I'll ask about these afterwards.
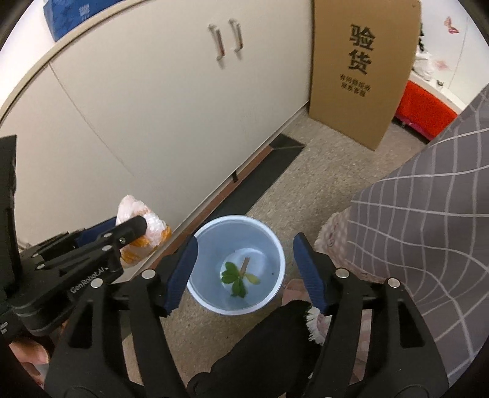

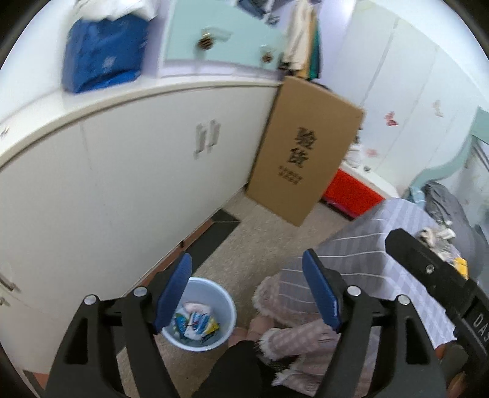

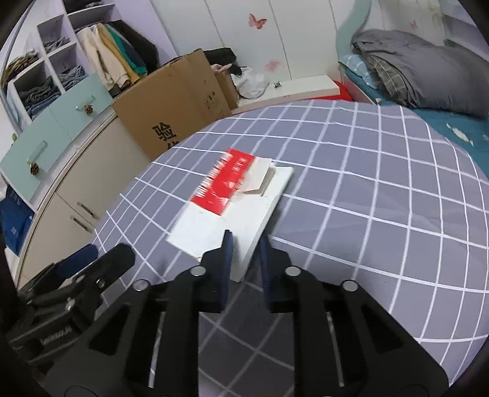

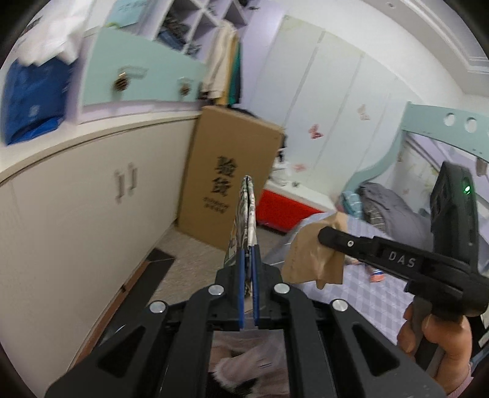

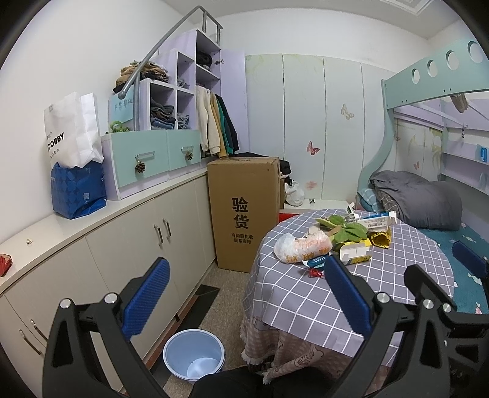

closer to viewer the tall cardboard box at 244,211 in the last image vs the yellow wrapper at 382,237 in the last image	the yellow wrapper
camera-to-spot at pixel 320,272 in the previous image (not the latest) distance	16 centimetres
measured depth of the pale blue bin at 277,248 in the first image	42 centimetres
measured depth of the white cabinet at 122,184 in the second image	39 centimetres
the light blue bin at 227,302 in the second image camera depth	55 centimetres
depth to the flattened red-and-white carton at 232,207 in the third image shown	15 centimetres
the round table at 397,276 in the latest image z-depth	29 centimetres
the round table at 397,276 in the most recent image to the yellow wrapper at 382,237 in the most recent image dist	14 centimetres
